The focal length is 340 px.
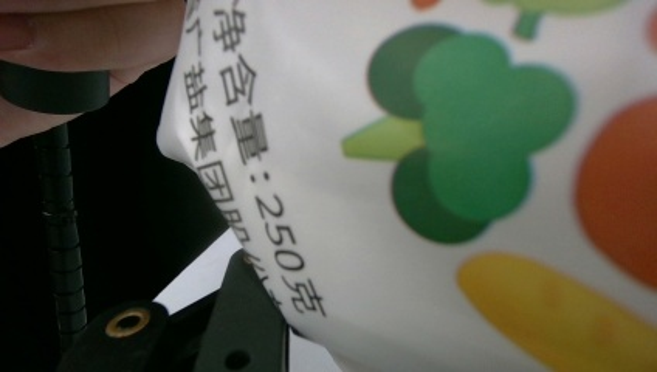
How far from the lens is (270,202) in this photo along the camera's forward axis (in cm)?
6.4

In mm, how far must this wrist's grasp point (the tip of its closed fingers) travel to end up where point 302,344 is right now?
139

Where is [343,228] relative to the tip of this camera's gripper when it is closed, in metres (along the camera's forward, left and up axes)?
(-0.054, 0.006, 0.001)

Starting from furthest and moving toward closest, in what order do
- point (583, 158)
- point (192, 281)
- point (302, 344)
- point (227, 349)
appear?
point (192, 281) → point (302, 344) → point (227, 349) → point (583, 158)

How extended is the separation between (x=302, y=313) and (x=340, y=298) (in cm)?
1.1

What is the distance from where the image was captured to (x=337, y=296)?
0.063 meters

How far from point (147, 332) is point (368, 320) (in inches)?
1.80

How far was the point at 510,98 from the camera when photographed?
4.6 cm

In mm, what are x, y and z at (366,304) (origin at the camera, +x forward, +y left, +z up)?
(60, -7, -21)

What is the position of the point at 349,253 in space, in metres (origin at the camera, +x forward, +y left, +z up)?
(0.059, -0.004, -0.012)

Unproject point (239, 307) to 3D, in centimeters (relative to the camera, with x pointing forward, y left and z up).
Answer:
(7.3, 1.9, -2.6)

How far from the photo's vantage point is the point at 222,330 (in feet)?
0.223

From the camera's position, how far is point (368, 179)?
54 mm

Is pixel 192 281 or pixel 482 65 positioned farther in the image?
pixel 192 281

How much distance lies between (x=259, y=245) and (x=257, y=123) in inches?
0.97

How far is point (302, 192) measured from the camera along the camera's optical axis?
6.0 cm

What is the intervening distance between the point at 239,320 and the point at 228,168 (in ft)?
0.104

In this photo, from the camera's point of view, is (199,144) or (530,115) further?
(199,144)

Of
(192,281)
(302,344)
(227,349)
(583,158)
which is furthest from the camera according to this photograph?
(192,281)

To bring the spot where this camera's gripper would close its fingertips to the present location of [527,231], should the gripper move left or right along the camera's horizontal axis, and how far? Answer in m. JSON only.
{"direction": "right", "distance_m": 0.019}

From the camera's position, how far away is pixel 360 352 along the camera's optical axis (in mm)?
65

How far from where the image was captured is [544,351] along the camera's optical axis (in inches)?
1.98

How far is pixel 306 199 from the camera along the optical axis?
0.197ft

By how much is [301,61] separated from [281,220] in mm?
29

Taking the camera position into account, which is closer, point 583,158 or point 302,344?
point 583,158

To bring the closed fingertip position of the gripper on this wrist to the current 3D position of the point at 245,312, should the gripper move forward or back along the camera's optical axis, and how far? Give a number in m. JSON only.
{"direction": "back", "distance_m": 0.040}
